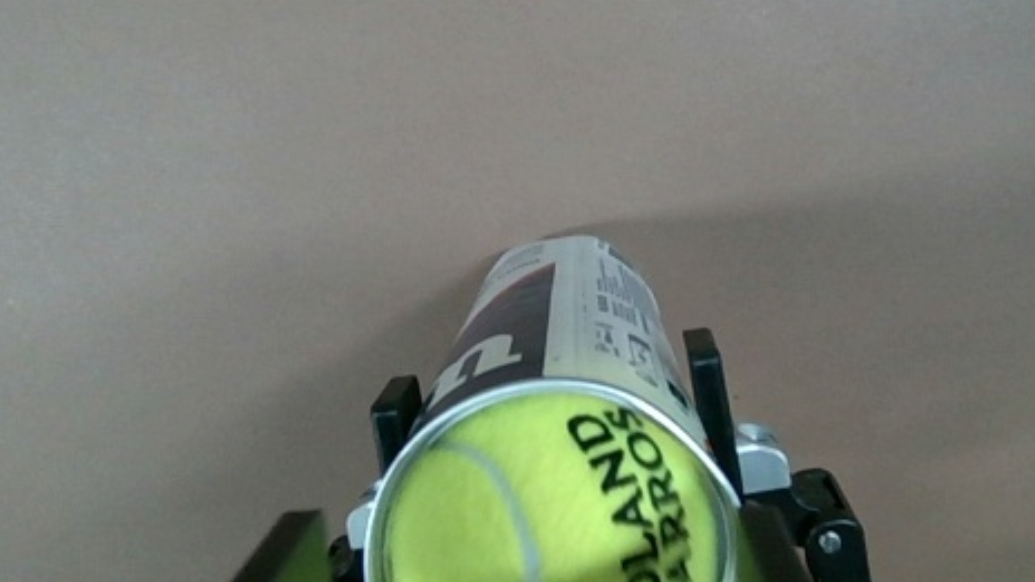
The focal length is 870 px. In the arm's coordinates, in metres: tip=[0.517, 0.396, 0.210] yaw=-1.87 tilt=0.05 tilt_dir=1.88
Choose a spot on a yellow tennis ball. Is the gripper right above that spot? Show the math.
Yellow tennis ball: at (549, 560)
Spot straight below the gripper: (530, 536)
Offset right in the image ≈ 0.005 m
Offset up in the image ≈ -0.005 m
Image right, in the arm's axes = (cos(yaw), sin(yaw)) = (cos(-1.87), sin(-1.87)) = (-0.295, -0.956)
Image up, in the arm's axes = (-sin(yaw), cos(yaw)) = (0.956, -0.295)
Move = offset right × image right + offset up × image up = 0.005 × (-0.295, -0.956) + (-0.005) × (0.956, -0.295) = (-0.006, -0.003) m
New position = tip + move = (0.517, 0.396) + (-0.006, -0.003) = (0.511, 0.393) m
Distance to move = √((-0.006)² + (-0.003)²) = 0.007 m
Lined up (within 0.02 m)? 0.007 < 0.02, so yes
